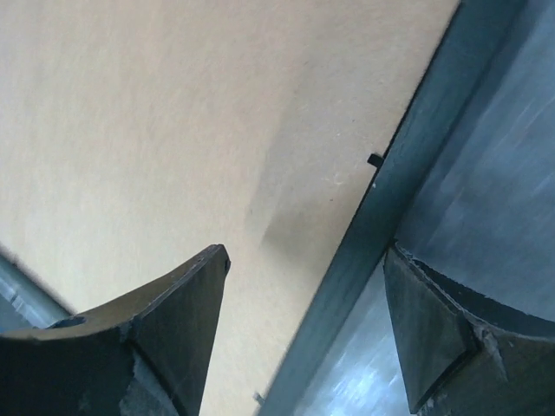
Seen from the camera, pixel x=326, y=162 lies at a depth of 15.1 centimeters.
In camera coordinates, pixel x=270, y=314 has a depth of 18.6 centimeters.
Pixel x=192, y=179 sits 18.9 centimeters from the camera.
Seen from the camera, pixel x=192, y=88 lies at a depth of 17.5 centimeters.
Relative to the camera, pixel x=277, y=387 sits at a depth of 20.0 centimeters.
